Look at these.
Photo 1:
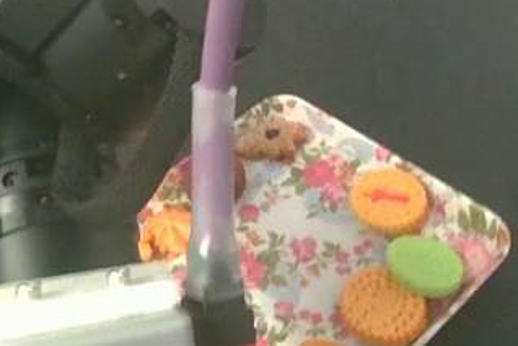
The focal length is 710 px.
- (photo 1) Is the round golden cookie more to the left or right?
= right
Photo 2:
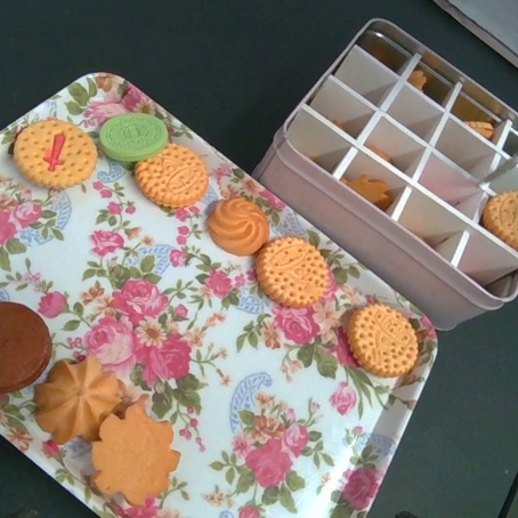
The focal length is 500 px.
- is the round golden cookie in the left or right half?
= left
